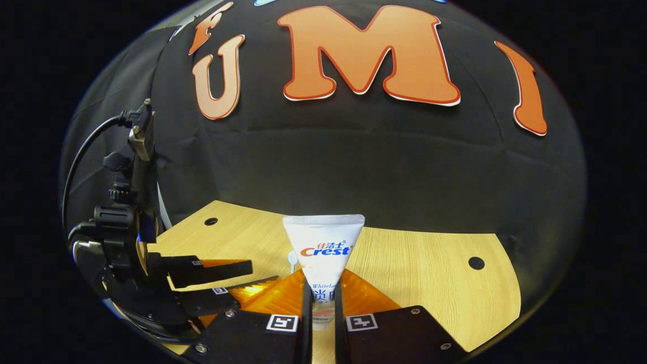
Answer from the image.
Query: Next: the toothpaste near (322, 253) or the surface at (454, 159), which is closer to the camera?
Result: the toothpaste near (322, 253)
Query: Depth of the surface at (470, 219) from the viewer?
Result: 0.36 m
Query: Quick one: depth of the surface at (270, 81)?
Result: 0.36 m
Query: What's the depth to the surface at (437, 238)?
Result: 0.41 m
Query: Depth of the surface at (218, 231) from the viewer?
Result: 0.53 m
